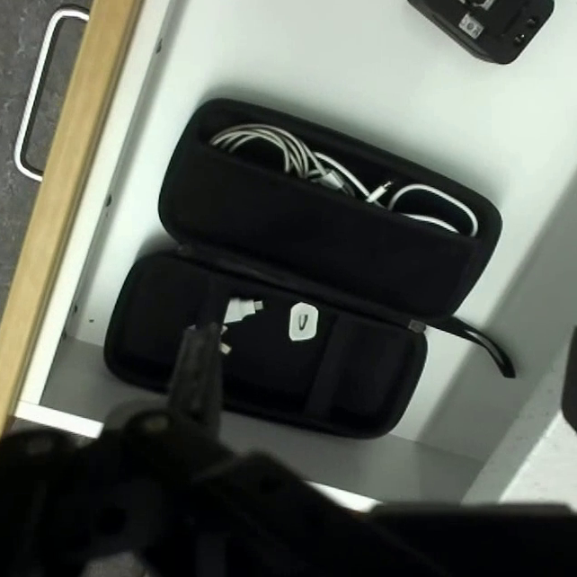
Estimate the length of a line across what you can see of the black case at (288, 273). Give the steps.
Physical size ≈ 23.5 cm
Endpoints: (174, 237), (464, 331)
Size in the image = √((464 - 174)² + (331 - 237)²) = 305 px
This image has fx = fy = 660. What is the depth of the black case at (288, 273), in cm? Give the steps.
Distance = focal length × physical size / size in the image = 660 × 23.5 / 305 = 50.9 cm
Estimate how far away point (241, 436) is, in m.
0.498
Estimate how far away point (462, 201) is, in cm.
47.0
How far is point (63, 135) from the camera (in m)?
0.333
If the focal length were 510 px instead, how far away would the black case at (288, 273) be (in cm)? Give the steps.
Distance = focal length × physical size / size in the image = 510 × 23.5 / 305 = 39.3 cm
